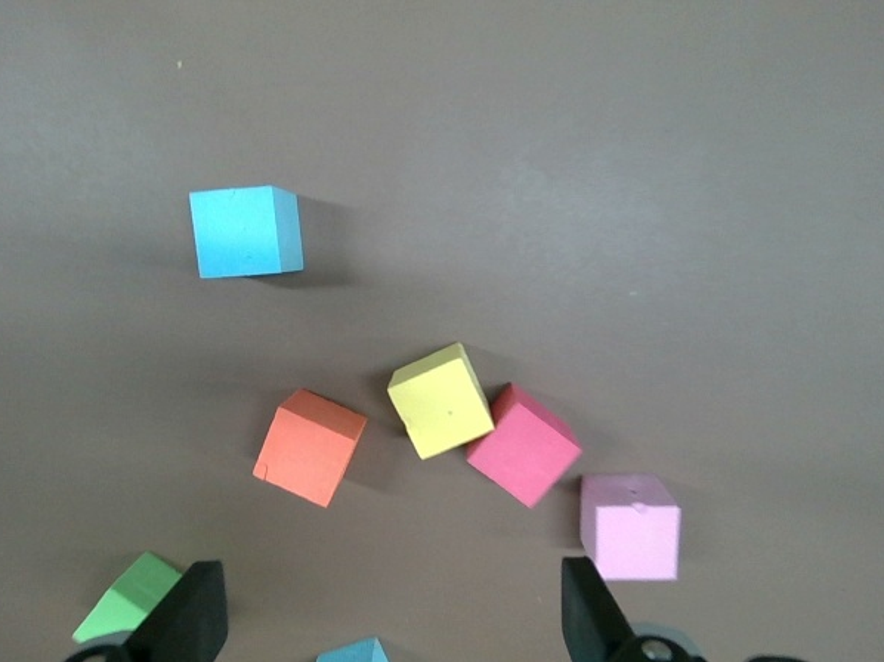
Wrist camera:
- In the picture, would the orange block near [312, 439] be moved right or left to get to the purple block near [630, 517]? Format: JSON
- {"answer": "right"}
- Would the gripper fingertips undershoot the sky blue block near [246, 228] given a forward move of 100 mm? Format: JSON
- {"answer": true}
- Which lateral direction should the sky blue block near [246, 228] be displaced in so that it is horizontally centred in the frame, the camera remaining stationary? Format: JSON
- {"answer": "right"}
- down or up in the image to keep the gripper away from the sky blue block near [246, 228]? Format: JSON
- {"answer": "down"}
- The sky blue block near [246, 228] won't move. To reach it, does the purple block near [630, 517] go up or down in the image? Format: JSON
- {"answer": "up"}
